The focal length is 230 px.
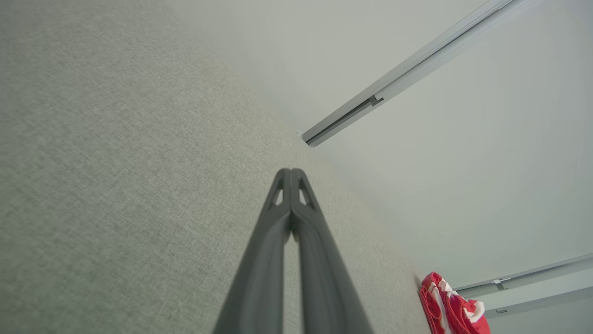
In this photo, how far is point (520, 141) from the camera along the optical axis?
2.133ft

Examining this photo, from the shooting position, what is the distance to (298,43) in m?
0.61

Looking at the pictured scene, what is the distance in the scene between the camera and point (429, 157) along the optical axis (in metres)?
0.73

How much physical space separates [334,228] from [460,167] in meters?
0.63

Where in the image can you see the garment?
[451, 308]

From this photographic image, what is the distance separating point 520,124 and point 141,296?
0.91 m

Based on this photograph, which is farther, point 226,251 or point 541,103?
point 541,103

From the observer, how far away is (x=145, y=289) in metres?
0.14

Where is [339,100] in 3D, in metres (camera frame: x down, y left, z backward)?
(-0.175, -0.132, -0.678)

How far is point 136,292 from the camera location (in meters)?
0.14

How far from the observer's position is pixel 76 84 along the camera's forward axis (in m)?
0.17

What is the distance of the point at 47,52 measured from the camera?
16.8 centimetres

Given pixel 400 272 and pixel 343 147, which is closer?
pixel 400 272

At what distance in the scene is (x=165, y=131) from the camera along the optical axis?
21.3 cm

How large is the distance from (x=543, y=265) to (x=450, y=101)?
2.997ft

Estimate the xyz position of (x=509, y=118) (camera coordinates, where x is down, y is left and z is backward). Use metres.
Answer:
(-0.115, -0.606, -0.623)

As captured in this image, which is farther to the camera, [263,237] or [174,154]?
[174,154]

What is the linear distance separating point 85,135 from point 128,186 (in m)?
0.05
